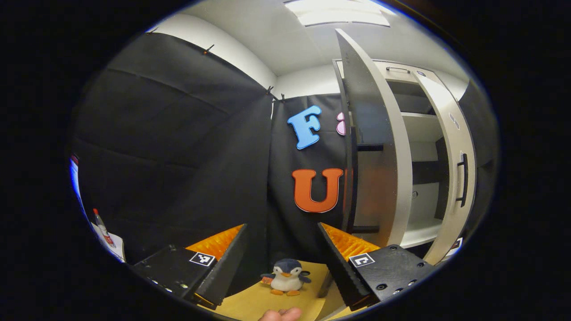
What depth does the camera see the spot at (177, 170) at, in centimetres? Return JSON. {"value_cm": 42.8}
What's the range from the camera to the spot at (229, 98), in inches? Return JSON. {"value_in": 26.0}
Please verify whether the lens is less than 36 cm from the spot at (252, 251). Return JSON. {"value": false}
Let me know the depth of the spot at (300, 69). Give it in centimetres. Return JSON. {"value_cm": 151.2}
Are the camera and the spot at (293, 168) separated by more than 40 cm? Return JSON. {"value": true}
